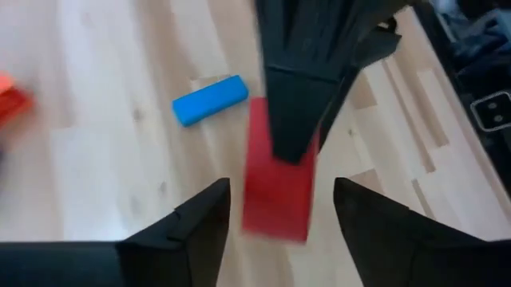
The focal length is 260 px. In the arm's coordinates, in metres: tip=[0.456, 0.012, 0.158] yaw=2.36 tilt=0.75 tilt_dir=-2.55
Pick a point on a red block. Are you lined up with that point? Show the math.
Red block: pixel (279, 182)
Spot straight below the gripper: (281, 191)
Gap right in the image ≈ -0.002 m
Gap up in the image ≈ 0.002 m
Image right, in the arm's axes = (cos(yaw), sin(yaw)) = (cos(2.36), sin(2.36)) = (-0.710, 0.704)
Image up, in the arm's axes = (-sin(yaw), cos(yaw)) = (-0.704, -0.710)
Move = gap right * image right + gap up * image up = -0.002 * (-0.710, 0.704) + 0.002 * (-0.704, -0.710) = (0.000, -0.003) m
New position = tip + move = (0.456, 0.012) + (0.000, -0.003) = (0.456, 0.009) m
Distance to move = sqrt(0.000^2 + (-0.003)^2) = 0.003 m
Lined up (within 0.02 m)? 0.003 < 0.02, so yes
